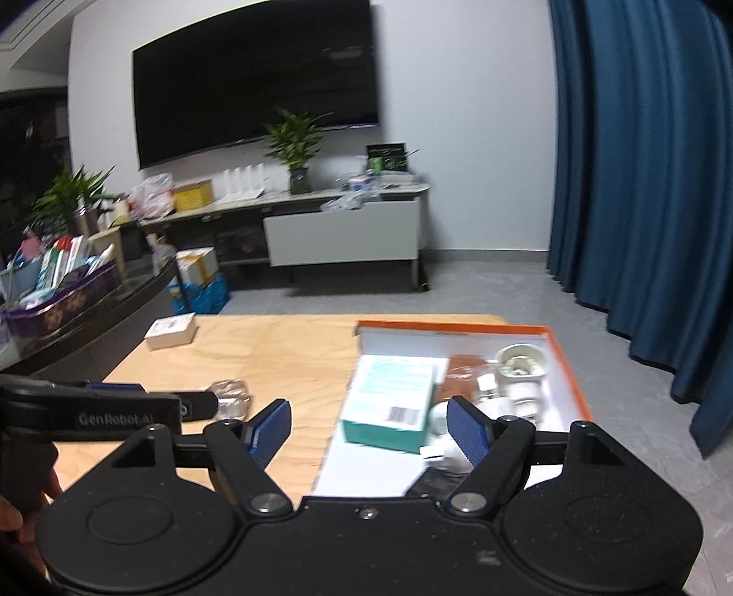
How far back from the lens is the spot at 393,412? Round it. 0.3 metres
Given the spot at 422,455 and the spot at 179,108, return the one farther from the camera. The spot at 179,108
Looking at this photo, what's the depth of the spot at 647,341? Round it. 0.9 metres
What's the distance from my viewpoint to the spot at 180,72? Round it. 1.2 metres
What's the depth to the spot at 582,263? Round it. 1.3 metres
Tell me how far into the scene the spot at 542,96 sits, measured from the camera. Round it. 1.2 metres
